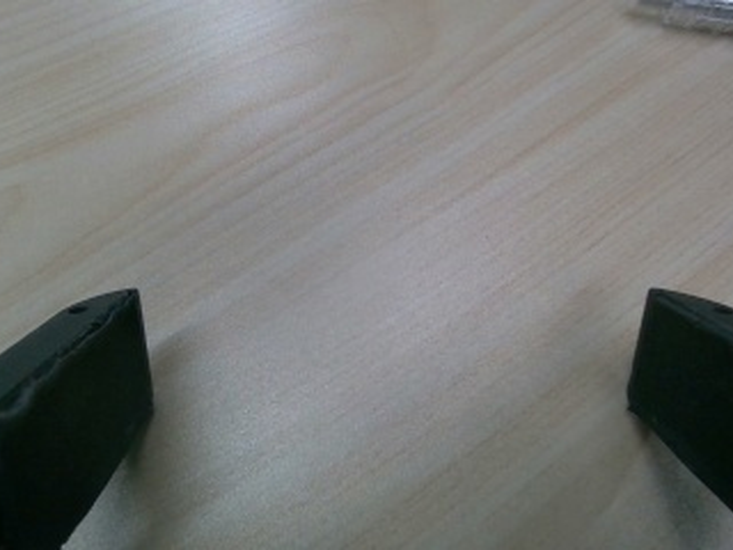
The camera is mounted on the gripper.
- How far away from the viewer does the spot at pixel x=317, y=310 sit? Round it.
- Around 11 cm.
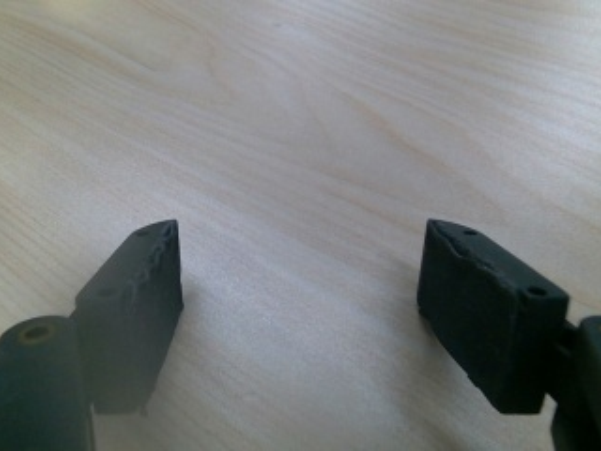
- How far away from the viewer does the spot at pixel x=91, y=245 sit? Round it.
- Around 11 cm.
